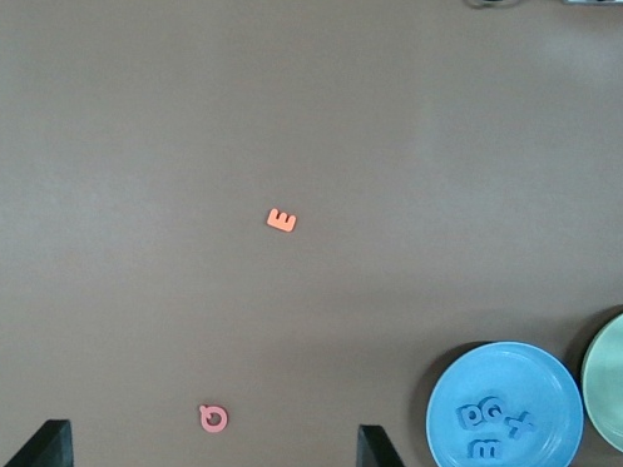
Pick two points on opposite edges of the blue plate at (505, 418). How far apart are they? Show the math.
True size ≈ 19.5 cm
Edge pixels: (426, 420), (583, 420)
Size in pixels = 583 − 426 = 157 px
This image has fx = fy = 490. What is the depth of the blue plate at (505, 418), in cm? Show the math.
Distance from the camera = focal length × true size / size in pixels = 490 × 19.5 / 157 = 60.9 cm
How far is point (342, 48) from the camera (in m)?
0.60
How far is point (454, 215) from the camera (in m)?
0.61
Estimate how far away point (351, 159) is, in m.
0.60
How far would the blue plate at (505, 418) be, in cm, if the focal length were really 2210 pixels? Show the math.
Distance from the camera = focal length × true size / size in pixels = 2210 × 19.5 / 157 = 274.5 cm
